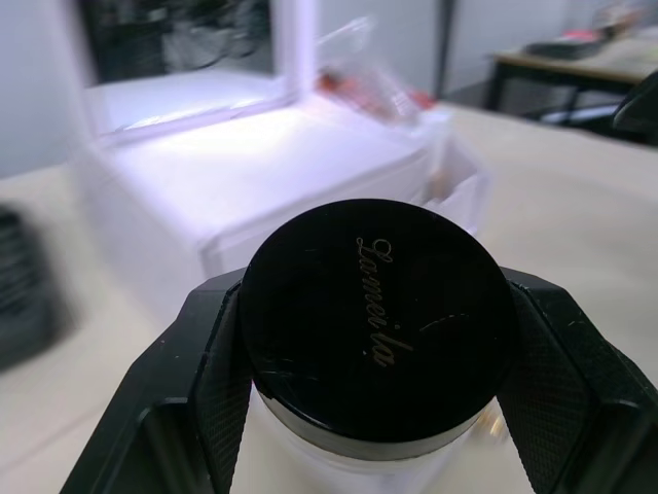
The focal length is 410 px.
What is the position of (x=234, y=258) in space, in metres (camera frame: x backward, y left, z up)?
(-0.176, 0.041, -0.007)

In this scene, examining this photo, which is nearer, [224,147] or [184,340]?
[184,340]

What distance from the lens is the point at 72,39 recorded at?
7.80 inches

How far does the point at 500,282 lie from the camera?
77 millimetres

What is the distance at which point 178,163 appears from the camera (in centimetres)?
24.3

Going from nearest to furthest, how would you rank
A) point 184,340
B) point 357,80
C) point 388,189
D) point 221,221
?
point 184,340 → point 221,221 → point 388,189 → point 357,80

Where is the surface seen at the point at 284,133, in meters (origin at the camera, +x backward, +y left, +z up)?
(-0.289, 0.031, 0.079)

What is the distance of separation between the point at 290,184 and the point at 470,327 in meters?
0.158

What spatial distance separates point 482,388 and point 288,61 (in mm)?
286

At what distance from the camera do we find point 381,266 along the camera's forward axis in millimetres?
80

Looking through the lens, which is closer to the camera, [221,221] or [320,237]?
[320,237]

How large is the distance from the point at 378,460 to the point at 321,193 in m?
0.155

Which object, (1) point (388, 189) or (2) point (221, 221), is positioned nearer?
(2) point (221, 221)

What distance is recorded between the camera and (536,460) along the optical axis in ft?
0.221

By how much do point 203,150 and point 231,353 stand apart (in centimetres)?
21.6

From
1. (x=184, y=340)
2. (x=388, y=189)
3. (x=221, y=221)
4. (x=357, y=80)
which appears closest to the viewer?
(x=184, y=340)

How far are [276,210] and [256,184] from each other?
0.111 ft

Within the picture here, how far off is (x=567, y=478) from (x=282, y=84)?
0.302 metres

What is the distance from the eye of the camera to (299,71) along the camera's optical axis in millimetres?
298

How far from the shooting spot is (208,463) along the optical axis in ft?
0.199

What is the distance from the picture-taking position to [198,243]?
167mm

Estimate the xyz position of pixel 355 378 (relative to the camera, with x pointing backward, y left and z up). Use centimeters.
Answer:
(-6.7, -0.4, -2.2)

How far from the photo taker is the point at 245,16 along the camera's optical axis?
11.78 inches
